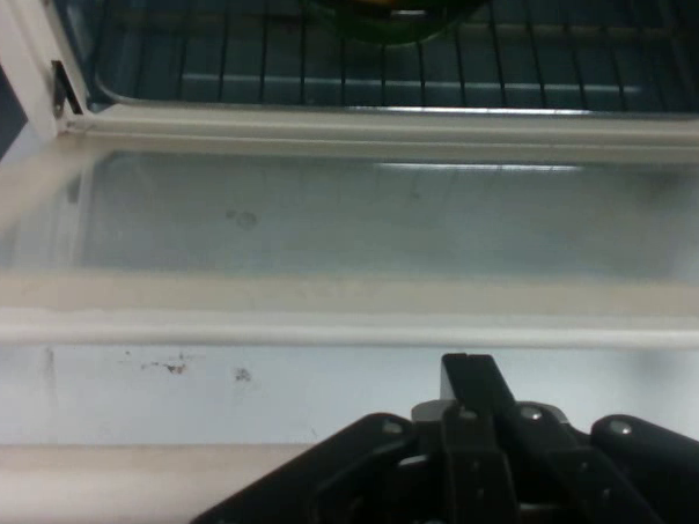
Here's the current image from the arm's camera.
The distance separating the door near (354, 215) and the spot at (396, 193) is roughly three centimetres.
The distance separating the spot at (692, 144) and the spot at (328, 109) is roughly twenty-one centimetres.
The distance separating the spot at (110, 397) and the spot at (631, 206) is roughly thirty centimetres.
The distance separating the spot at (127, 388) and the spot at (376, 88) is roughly twenty-three centimetres.
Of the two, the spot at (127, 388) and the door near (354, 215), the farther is the door near (354, 215).
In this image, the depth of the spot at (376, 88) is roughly forty-four centimetres.
